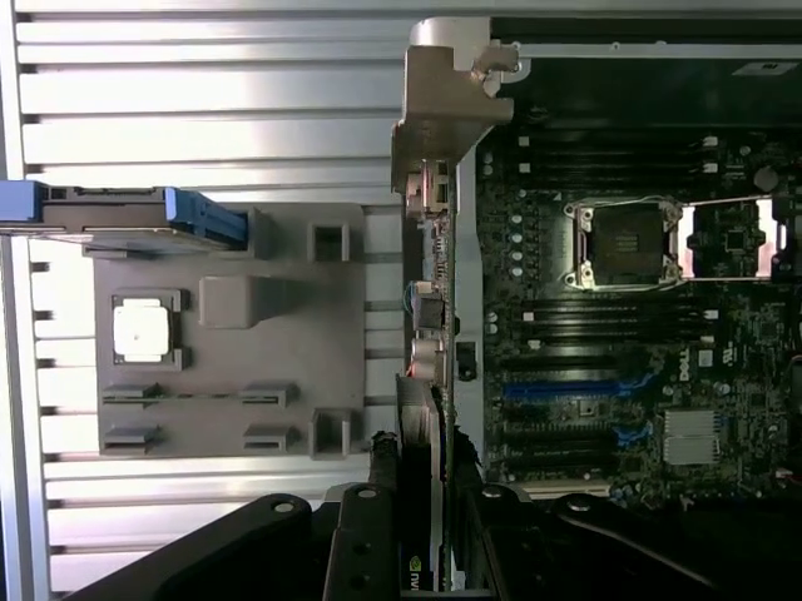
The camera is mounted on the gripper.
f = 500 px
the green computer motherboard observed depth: 15.6 in
